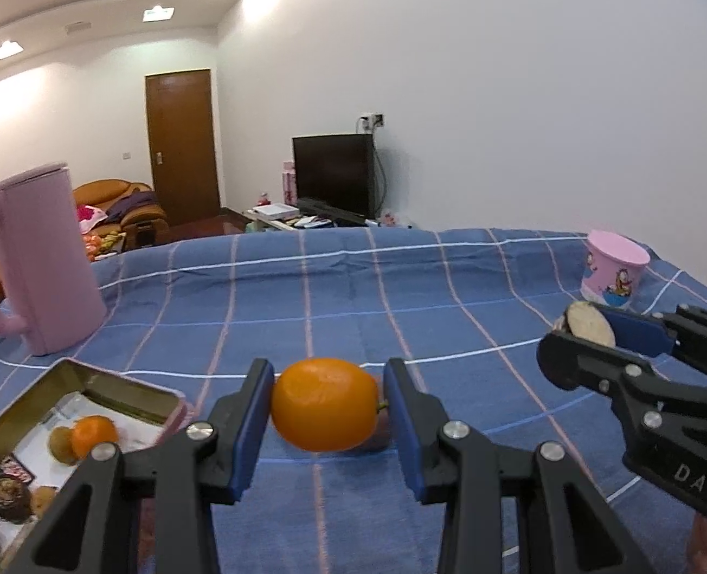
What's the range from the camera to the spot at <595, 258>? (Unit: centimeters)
35.3 centimeters

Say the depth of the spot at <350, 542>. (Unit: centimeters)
13.9 centimeters

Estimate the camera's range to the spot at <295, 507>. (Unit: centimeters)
15.9 centimeters

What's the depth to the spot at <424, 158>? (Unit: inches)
57.1 inches

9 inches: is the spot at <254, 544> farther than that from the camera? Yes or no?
No

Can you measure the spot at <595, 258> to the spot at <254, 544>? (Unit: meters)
0.468 meters

